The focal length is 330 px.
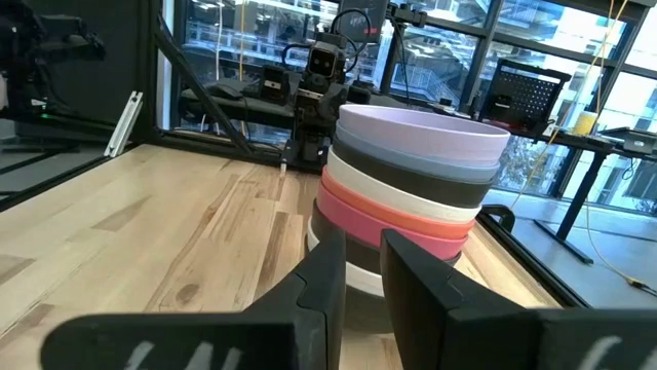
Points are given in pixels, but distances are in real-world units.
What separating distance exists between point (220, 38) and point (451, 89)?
105.00 inches

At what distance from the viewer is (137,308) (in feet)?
0.99

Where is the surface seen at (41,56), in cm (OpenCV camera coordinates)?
(-60.3, -26.9, 67.7)

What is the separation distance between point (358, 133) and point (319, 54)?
1.181 ft

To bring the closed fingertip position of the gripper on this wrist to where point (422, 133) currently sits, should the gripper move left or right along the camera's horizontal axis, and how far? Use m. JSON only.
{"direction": "right", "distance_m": 0.050}

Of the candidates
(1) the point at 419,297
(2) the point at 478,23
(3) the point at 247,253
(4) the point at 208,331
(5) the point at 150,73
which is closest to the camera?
(4) the point at 208,331

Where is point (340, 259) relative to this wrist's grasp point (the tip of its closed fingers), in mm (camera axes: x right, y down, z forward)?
(-9, 0, -24)

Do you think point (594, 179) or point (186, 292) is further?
point (594, 179)

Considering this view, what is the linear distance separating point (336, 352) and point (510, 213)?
2.330ft

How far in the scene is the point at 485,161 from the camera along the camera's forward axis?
0.802 ft

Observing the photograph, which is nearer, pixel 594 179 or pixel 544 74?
pixel 544 74

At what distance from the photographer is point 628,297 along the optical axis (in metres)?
2.42

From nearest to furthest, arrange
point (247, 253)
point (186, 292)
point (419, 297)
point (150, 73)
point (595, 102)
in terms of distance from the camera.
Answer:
point (419, 297)
point (186, 292)
point (247, 253)
point (150, 73)
point (595, 102)

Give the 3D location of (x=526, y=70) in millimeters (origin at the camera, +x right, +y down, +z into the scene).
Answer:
(1299, -788, 2234)

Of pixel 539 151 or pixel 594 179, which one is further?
pixel 539 151

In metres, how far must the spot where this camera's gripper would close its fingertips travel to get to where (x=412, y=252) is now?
0.03

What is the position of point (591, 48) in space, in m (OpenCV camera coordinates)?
(3.022, -1.619, 3.862)

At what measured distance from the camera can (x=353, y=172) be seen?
26.2 centimetres

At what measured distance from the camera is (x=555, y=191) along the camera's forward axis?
425.2 cm

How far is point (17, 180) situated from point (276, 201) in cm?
36.8

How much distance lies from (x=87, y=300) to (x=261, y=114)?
34.20 inches

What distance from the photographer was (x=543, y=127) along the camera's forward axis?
2.37 meters

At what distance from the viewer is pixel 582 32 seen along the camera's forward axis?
380.0 cm

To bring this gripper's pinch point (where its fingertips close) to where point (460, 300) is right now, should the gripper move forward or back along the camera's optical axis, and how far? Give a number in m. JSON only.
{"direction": "back", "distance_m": 0.048}

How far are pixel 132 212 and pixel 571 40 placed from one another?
4.86 meters

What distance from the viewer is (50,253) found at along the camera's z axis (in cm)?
34.6

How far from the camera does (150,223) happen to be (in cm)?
43.7
